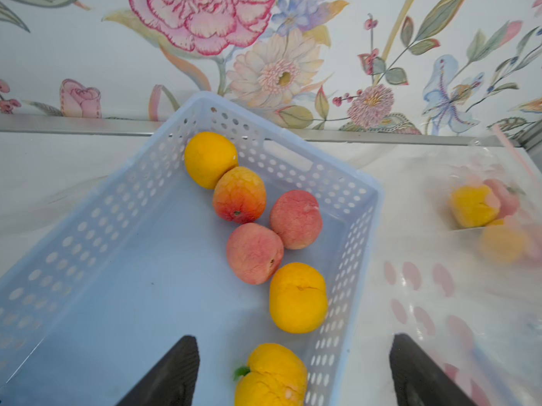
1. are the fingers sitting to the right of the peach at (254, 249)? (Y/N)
Y
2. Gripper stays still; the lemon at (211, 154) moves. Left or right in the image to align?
right
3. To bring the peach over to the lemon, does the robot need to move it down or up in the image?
up
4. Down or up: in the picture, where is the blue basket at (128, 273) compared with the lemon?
down
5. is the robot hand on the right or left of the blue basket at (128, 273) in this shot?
right
